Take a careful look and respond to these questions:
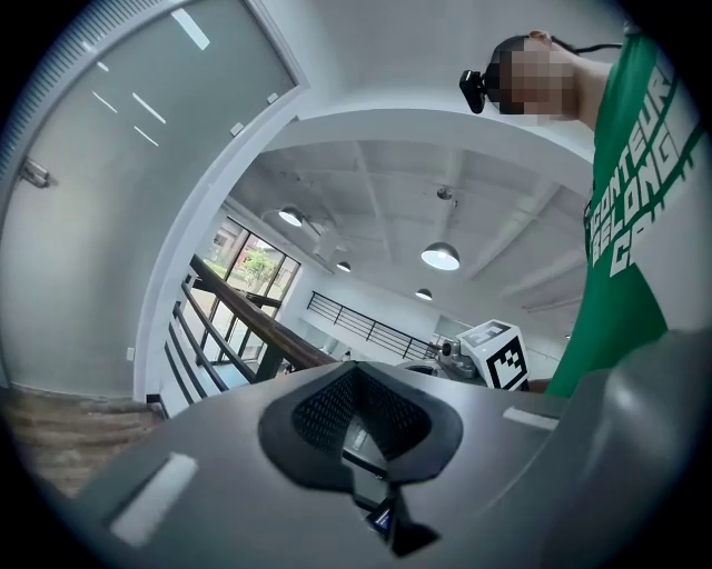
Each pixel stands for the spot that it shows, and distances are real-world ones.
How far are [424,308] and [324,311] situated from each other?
12.403 ft

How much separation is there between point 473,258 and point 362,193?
3.442 meters

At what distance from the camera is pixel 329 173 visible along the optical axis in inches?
119.43

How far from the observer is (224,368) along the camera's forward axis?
409.9 cm

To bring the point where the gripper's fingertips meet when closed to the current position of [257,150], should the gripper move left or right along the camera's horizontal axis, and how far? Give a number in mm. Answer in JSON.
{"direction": "left", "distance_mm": 569}

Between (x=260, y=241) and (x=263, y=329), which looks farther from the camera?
(x=260, y=241)

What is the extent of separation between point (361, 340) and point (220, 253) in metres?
5.210

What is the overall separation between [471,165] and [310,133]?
2274mm

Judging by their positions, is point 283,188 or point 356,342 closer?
point 283,188

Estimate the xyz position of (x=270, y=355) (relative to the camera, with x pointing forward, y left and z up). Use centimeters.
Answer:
(49.8, 28.8, -25.2)

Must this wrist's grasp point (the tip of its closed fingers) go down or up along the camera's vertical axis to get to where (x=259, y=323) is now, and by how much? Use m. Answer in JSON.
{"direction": "down", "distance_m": 0.101}

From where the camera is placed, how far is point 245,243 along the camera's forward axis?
4062 millimetres

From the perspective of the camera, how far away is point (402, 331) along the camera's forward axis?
5.729 m

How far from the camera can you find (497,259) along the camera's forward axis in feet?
11.892

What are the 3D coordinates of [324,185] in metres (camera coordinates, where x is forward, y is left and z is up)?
(3.406, 0.729, 2.108)

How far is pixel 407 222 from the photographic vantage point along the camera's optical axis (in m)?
3.802

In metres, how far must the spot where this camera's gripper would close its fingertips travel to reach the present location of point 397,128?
1.087

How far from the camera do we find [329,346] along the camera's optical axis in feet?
20.970

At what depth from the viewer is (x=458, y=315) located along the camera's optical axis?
5.171 metres

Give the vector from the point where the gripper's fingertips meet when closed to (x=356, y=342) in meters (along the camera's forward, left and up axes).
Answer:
(5.863, 0.032, -2.280)

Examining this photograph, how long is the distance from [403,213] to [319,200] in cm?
210.1

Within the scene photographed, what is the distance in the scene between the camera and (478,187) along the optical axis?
2150mm

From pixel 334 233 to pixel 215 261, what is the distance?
314.2 cm

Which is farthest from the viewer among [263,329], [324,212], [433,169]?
[324,212]

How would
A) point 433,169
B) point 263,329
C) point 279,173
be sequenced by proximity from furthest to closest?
point 279,173 → point 433,169 → point 263,329

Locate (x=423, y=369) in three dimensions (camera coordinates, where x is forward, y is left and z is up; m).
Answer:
(0.208, -0.092, -0.125)

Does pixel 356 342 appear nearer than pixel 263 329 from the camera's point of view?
No
